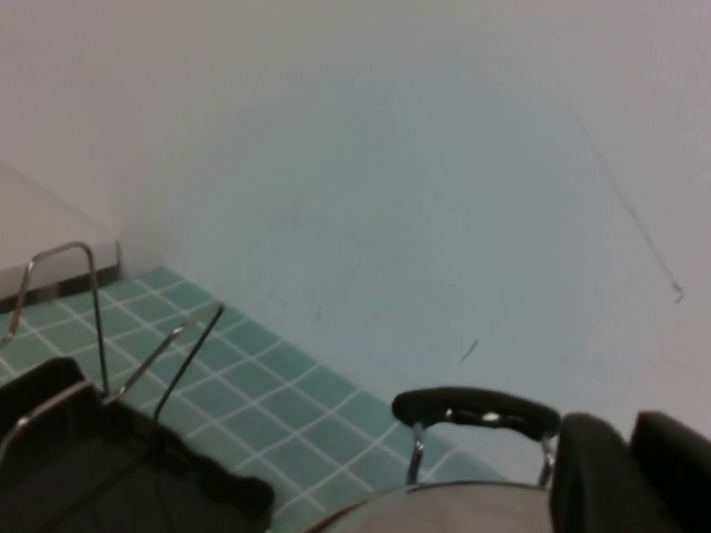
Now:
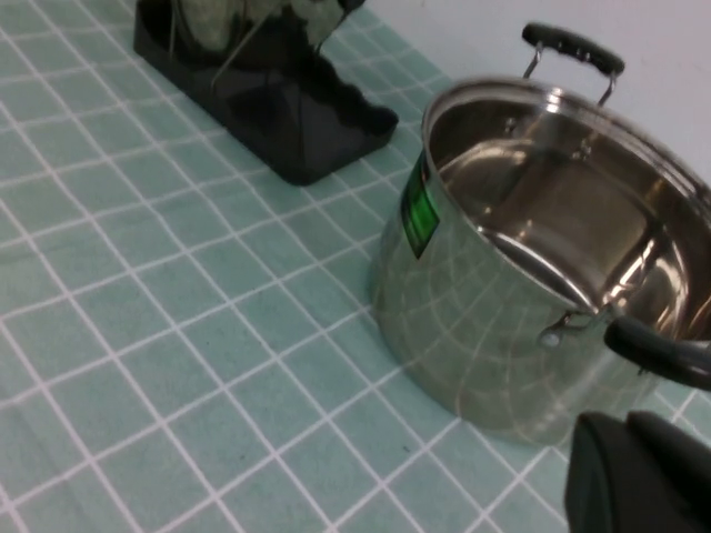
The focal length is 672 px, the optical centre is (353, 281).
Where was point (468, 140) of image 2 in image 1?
out of view
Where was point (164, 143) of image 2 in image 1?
out of view
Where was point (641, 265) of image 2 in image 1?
out of view
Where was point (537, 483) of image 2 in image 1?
out of view
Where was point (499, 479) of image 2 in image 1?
out of view
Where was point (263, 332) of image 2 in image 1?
out of view
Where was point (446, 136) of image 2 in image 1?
out of view
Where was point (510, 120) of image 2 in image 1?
out of view
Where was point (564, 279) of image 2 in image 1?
out of view
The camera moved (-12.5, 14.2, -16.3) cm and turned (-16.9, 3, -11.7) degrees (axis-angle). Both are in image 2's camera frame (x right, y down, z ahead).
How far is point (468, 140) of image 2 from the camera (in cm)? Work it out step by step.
Match in image 1: out of view, so can't triangulate
Estimated depth ~ 48.2 cm
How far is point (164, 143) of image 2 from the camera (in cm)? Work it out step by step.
Match in image 1: out of view, so can't triangulate
Estimated depth ~ 50.3 cm
